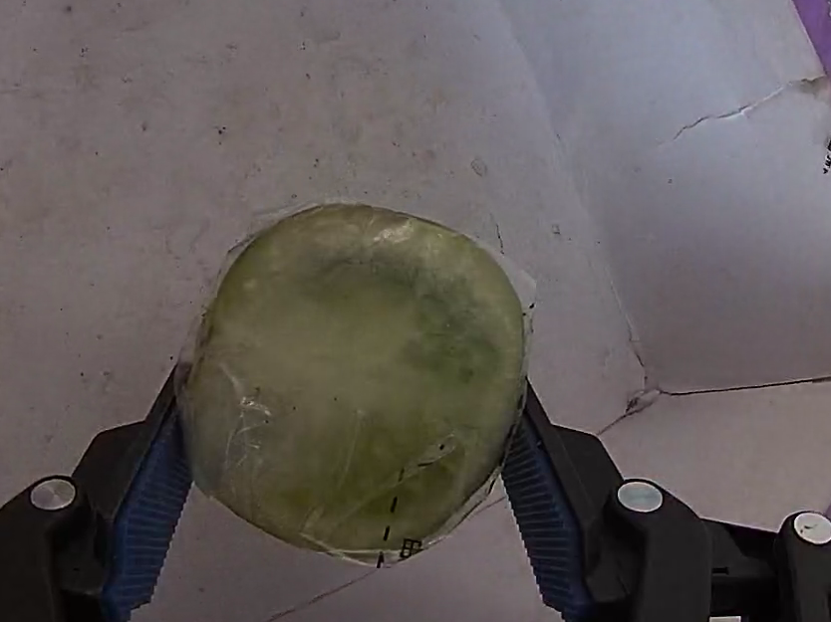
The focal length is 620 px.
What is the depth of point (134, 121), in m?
0.166
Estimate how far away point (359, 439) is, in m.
0.094
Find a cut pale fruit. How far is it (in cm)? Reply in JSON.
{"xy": [353, 384], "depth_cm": 9.7}
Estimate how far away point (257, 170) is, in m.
0.176
